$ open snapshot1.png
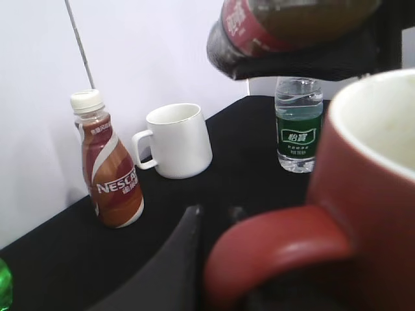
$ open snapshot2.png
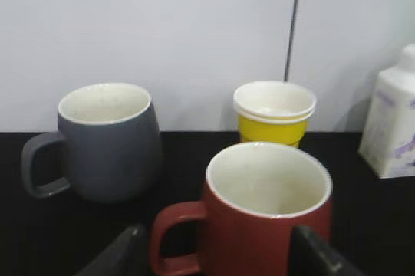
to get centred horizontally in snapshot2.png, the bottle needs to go left.
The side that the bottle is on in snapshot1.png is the left.
